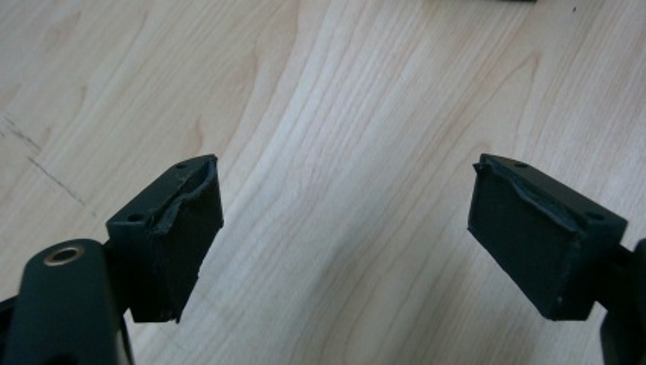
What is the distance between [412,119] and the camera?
148 mm

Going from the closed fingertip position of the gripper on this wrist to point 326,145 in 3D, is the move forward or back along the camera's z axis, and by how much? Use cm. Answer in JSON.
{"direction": "forward", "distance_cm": 4.2}

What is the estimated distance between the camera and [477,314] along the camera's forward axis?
0.116 m

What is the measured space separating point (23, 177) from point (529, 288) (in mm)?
254

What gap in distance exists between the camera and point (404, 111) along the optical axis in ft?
0.491

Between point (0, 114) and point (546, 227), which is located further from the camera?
point (0, 114)

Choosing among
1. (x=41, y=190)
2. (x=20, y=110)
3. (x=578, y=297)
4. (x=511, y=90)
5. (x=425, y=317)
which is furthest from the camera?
(x=20, y=110)

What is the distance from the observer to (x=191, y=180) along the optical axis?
0.088m

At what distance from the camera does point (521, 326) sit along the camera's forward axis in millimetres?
111

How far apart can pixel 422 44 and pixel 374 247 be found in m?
0.101

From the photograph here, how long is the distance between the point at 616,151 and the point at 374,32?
11.7cm

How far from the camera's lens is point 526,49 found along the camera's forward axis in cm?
14.7

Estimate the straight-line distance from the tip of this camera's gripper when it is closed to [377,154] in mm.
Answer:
40

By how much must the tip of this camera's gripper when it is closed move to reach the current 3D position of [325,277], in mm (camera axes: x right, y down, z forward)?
(-9, 36, 21)

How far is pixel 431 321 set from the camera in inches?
4.65

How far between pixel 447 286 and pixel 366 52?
0.382ft

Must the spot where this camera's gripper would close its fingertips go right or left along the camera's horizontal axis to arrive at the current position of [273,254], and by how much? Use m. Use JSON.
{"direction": "left", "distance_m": 0.031}

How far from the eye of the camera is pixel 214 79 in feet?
0.608

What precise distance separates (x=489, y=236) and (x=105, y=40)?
0.853 ft

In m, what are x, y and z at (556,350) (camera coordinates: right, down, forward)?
(0.076, 0.055, 0.106)

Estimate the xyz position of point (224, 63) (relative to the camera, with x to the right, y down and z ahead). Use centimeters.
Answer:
(-5.6, -6.8, 18.8)

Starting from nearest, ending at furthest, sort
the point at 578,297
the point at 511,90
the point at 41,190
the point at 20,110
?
the point at 578,297 → the point at 511,90 → the point at 41,190 → the point at 20,110

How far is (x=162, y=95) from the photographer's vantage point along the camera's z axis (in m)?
0.191

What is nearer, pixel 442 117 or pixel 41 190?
pixel 442 117

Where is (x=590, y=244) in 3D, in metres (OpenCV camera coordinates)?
(0.053, 0.012, 0.065)

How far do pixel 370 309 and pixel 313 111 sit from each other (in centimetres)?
9.3

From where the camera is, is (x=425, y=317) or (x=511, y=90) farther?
(x=511, y=90)
